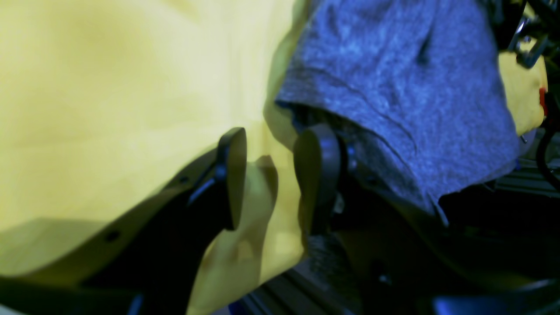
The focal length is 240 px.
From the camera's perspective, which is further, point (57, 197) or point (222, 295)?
point (222, 295)

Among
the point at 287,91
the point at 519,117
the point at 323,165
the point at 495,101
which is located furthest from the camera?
the point at 519,117

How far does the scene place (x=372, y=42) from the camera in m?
0.135

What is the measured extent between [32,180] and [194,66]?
8.3cm

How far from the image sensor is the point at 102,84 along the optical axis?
10.3 centimetres

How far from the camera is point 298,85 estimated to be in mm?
129

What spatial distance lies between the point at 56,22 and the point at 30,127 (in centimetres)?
4.4

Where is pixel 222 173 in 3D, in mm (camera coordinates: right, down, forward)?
(-22, 5, 86)

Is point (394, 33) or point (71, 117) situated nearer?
point (71, 117)

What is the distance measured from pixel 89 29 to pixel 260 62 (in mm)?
79

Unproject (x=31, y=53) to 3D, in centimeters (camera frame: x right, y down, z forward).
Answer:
(-9.9, -4.2, 9.1)

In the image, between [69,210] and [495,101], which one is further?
[495,101]

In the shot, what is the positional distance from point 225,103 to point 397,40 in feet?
0.355

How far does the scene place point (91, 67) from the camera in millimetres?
100

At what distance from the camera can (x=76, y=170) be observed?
0.101 m

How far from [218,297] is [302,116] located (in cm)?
11.6

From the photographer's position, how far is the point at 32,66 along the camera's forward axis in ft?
0.299

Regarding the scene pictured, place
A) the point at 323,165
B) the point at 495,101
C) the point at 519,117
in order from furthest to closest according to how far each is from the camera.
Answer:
the point at 519,117, the point at 495,101, the point at 323,165

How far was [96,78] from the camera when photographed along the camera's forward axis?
0.102 m

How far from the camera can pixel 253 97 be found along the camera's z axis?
138 millimetres

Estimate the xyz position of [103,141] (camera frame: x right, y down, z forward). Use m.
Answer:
(-0.080, -0.008, 0.105)

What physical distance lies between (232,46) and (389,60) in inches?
3.60

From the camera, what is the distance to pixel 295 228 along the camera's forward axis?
160 millimetres
